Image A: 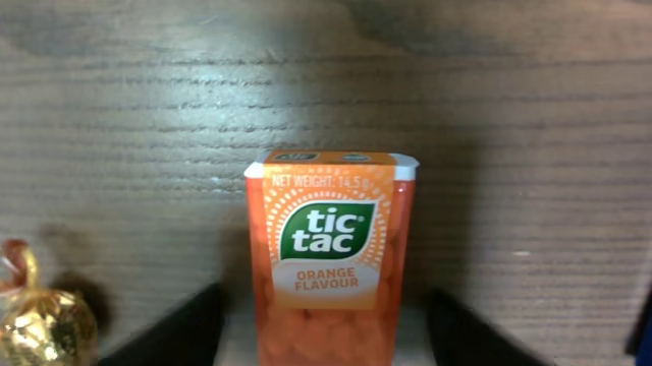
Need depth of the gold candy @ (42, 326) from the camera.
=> 8.9 centimeters.
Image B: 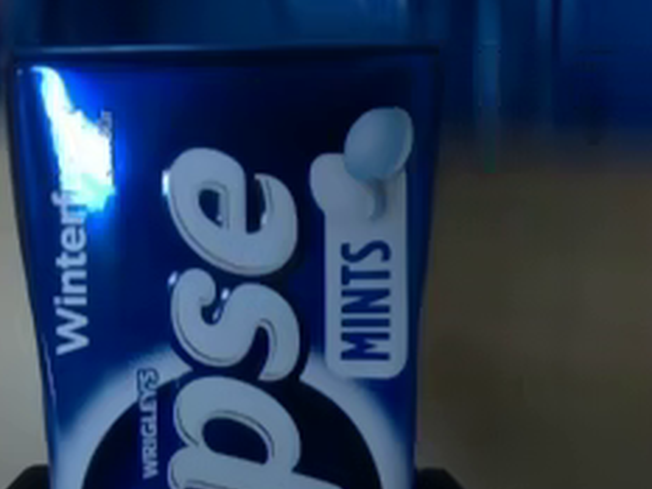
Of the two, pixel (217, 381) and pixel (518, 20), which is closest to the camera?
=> Pixel (217, 381).
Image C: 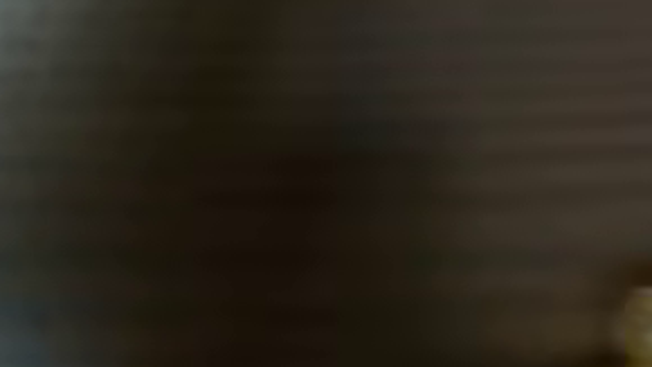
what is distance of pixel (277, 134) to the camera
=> 10.4 centimeters.
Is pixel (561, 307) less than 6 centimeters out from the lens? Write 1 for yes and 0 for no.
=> 0
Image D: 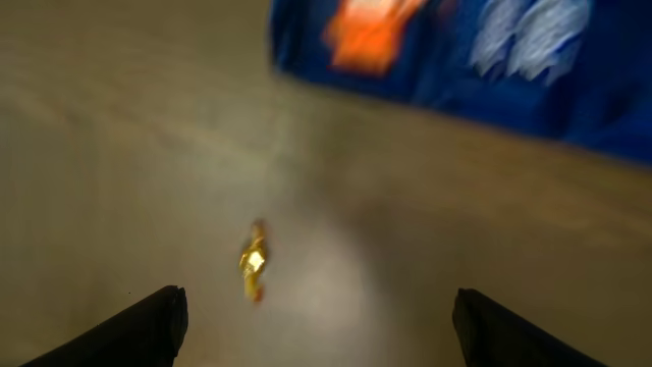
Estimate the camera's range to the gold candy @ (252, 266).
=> 25.5 centimeters.
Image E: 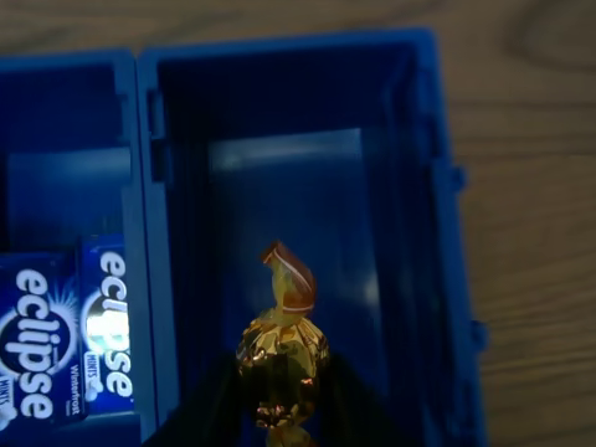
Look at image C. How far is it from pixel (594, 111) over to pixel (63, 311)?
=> 8.0 centimeters.
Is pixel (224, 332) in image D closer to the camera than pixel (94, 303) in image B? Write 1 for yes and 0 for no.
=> 0
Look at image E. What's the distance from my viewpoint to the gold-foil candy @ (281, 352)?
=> 8.0 centimeters.
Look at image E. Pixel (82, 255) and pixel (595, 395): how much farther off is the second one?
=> 3.9 centimeters.
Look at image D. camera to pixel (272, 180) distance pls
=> 25.0 centimeters.
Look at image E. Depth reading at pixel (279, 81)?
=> 15.7 centimeters.
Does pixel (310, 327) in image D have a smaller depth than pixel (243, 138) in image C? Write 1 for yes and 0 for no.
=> 0
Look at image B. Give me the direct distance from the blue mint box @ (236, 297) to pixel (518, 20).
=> 18.0 centimeters.
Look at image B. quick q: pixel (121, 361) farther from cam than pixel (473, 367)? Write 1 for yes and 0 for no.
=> 0
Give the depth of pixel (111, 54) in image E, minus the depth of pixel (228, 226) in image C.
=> 2.6 centimeters.
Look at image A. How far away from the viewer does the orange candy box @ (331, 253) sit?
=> 7.7 centimeters.
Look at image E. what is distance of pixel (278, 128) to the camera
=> 20.3 centimeters.
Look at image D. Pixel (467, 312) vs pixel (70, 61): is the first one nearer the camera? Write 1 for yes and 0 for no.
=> 1
